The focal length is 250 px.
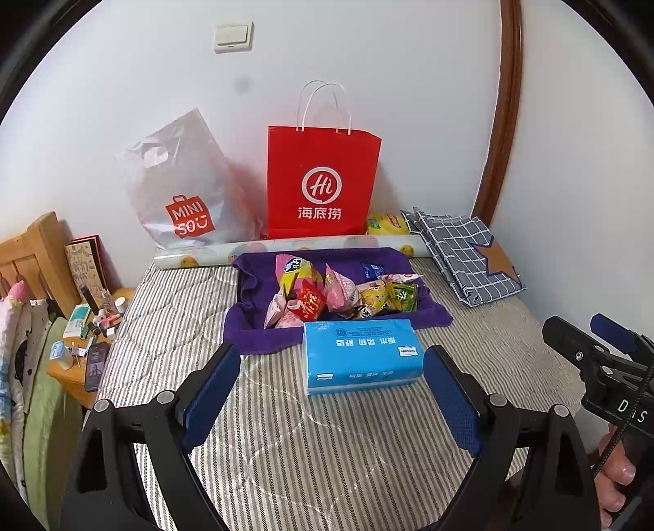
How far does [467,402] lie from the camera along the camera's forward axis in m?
0.067

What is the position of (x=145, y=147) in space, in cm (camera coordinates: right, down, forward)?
(-32.7, -23.0, 30.5)

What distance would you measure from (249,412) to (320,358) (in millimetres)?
117

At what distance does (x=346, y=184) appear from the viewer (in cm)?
51.3

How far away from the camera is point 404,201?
0.709 m

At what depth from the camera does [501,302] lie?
1.671ft

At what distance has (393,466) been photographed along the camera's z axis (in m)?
0.231

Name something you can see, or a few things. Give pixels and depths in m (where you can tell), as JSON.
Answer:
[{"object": "red paper bag", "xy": [323, 183], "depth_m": 0.503}, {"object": "blue tissue pack", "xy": [361, 355], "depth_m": 0.296}, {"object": "white Miniso bag", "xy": [183, 188], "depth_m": 0.392}, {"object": "cluttered bedside table", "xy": [86, 338]}, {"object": "purple towel", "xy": [253, 286], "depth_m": 0.436}, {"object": "folded checked cloth", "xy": [466, 253], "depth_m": 0.591}]

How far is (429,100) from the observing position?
1.724 ft

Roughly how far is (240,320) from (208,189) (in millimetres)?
259

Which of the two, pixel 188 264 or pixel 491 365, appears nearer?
pixel 491 365

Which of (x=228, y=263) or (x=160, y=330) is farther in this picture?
(x=228, y=263)

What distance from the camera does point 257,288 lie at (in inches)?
17.90

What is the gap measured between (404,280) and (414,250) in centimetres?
21.6

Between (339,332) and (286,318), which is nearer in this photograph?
(339,332)

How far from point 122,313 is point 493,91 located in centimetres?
128.8

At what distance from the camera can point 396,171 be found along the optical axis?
64.6 cm

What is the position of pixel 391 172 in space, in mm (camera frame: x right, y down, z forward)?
(166, -297, 644)
